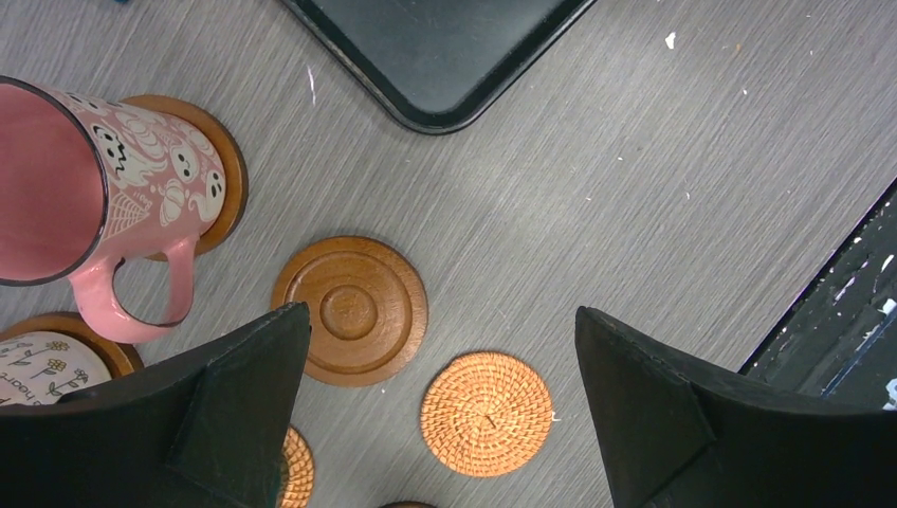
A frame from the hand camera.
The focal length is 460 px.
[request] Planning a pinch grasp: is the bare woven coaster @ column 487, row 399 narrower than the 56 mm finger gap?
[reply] No.
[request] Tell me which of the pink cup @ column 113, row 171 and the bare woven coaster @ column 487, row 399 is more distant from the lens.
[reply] The bare woven coaster is further away.
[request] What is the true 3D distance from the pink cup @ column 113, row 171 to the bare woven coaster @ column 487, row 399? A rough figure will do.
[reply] roughly 27 cm
